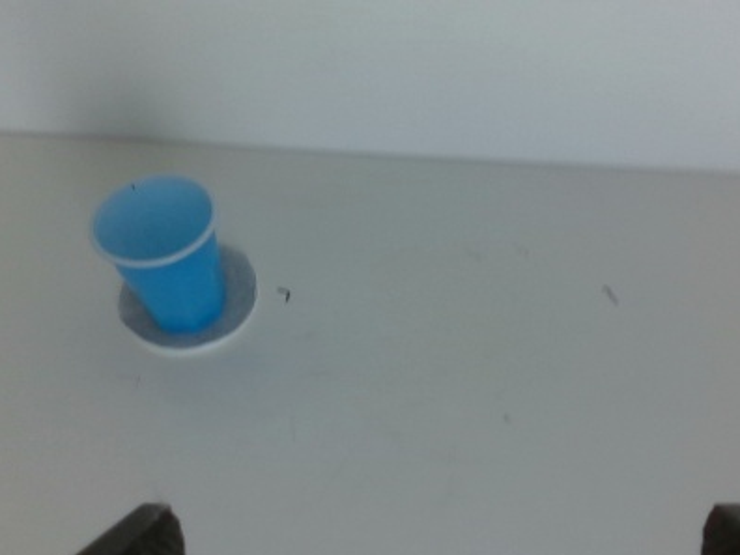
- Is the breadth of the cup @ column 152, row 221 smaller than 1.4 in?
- No.
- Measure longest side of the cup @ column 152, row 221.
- 3.7 in.
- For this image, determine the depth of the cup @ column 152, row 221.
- 18.7 in.
